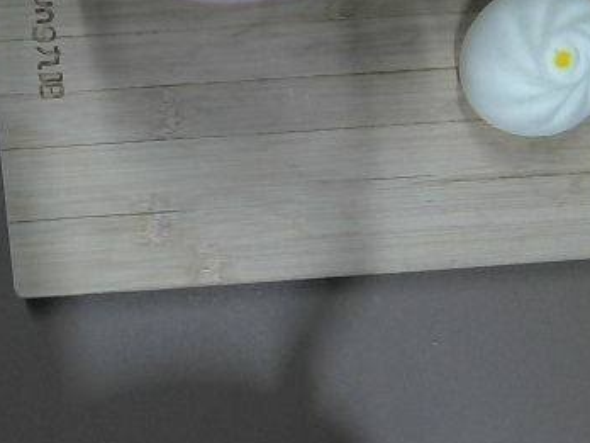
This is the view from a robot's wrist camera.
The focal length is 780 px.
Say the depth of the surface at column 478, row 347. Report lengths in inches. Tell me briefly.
Looking through the camera, the surface at column 478, row 347 is about 14.3 in away.
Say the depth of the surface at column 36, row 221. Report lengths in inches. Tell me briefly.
Looking through the camera, the surface at column 36, row 221 is about 12.8 in away.
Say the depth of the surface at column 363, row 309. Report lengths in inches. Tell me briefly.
Looking through the camera, the surface at column 363, row 309 is about 14.0 in away.
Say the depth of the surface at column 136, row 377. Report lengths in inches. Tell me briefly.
Looking through the camera, the surface at column 136, row 377 is about 13.8 in away.
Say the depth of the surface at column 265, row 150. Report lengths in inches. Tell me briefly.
Looking through the camera, the surface at column 265, row 150 is about 13.0 in away.
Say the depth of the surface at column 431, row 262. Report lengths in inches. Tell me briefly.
Looking through the camera, the surface at column 431, row 262 is about 13.6 in away.
